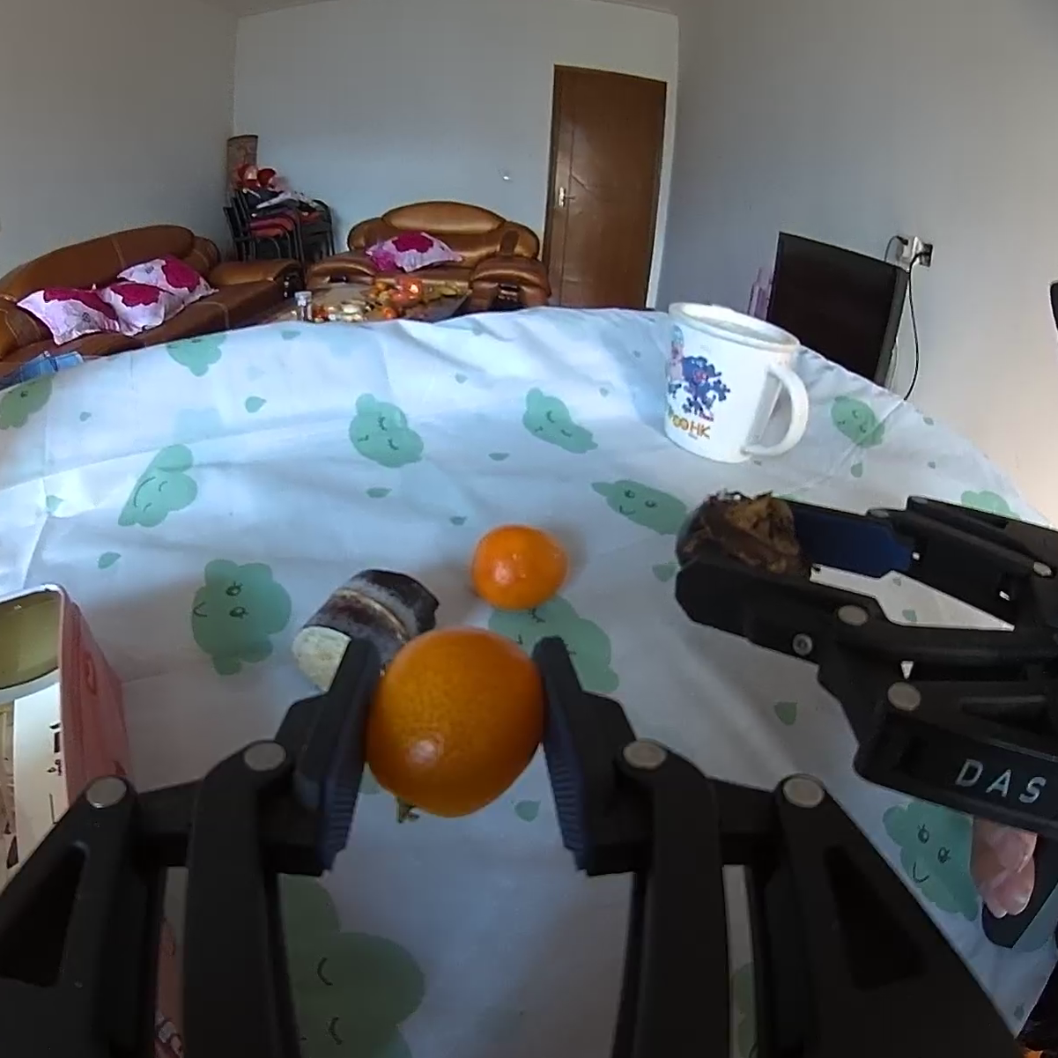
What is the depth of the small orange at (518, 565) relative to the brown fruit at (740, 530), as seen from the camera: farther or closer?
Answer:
farther
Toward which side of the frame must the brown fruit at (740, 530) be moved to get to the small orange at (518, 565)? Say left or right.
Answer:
left
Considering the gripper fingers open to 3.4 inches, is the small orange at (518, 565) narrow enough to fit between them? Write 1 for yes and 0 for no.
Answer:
1
